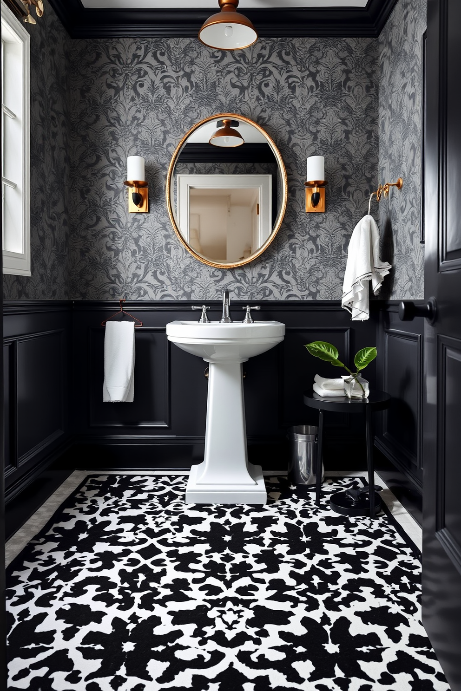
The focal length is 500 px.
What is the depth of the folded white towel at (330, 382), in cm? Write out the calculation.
Endpoints: (314, 381), (343, 384)
True size ≈ 14.1 cm
Apparent size = √((343 - 314)² + (384 - 381)²) = 29 px
Depth = focal length × true size / apparent size = 500 × 14.1 / 29 = 243.1 cm
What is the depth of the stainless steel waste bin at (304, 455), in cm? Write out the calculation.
Endpoints: (303, 425), (300, 484)
True size ≈ 31.3 cm
Apparent size = √((303 - 300)² + (484 - 425)²) = 59 px
Depth = focal length × true size / apparent size = 500 × 31.3 / 59 = 265.3 cm
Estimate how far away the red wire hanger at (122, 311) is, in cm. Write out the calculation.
Endpoints: (101, 322), (142, 322)
True size ≈ 23.8 cm
Apparent size = 142 - 101 = 41 px
Depth = focal length × true size / apparent size = 500 × 23.8 / 41 = 290.2 cm
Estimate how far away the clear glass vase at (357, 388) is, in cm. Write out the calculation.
Endpoints: (343, 387), (369, 387)
True size ≈ 11.9 cm
Apparent size = 369 - 343 = 26 px
Depth = focal length × true size / apparent size = 500 × 11.9 / 26 = 228.8 cm
